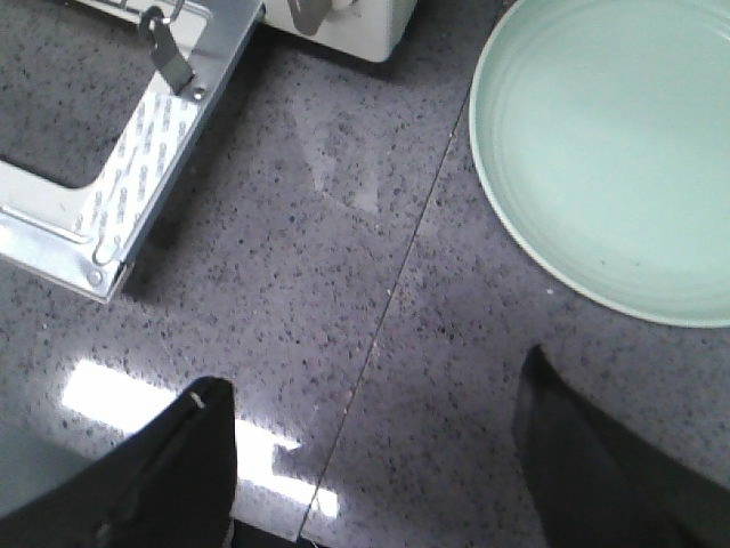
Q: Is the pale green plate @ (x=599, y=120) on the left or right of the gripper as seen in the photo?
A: Right.
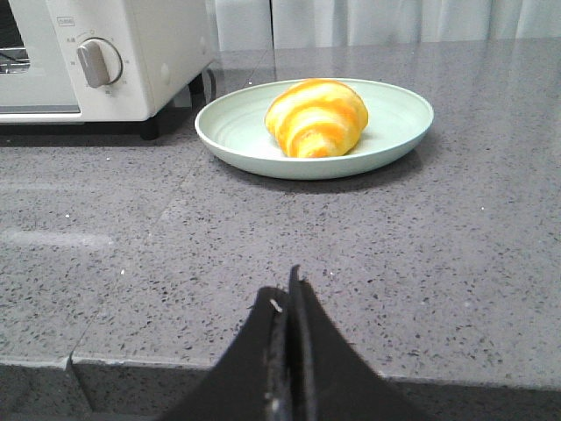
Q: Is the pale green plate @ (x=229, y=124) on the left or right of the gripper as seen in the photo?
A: Left.
